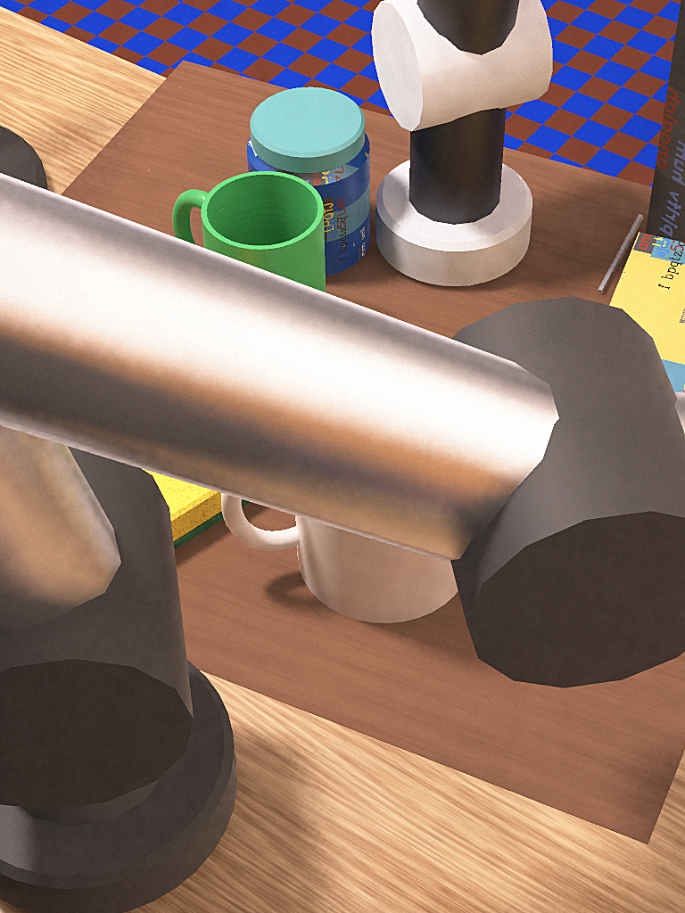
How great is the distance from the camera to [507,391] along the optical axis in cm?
60.4

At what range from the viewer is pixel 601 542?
0.588 m

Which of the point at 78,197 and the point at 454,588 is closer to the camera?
the point at 454,588

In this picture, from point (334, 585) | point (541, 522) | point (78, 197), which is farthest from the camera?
point (78, 197)

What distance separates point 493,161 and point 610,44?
5.188 feet

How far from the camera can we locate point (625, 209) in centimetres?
106.6

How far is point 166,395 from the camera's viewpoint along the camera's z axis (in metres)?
0.547

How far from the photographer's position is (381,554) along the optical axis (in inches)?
31.93

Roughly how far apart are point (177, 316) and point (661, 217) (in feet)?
1.665

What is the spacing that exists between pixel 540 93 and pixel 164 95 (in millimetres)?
310

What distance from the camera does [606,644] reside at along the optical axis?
63.4 cm

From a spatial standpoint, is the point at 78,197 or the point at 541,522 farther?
the point at 78,197

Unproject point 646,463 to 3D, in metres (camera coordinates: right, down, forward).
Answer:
(0.106, 0.002, 0.598)

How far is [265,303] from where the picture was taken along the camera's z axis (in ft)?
1.854

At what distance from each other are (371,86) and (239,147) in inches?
52.81

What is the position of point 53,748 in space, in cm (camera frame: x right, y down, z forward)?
(-11.2, 11.3, 66.2)

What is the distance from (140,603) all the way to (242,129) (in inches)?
21.31

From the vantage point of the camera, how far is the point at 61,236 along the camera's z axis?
53.4 centimetres

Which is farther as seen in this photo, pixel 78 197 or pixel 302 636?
pixel 78 197

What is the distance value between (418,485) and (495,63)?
40.3 centimetres

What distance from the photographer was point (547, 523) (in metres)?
0.584

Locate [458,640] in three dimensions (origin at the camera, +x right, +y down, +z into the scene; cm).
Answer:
(5.8, 9.1, 84.3)

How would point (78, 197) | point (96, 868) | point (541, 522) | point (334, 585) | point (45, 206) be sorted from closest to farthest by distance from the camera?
point (45, 206), point (541, 522), point (96, 868), point (334, 585), point (78, 197)
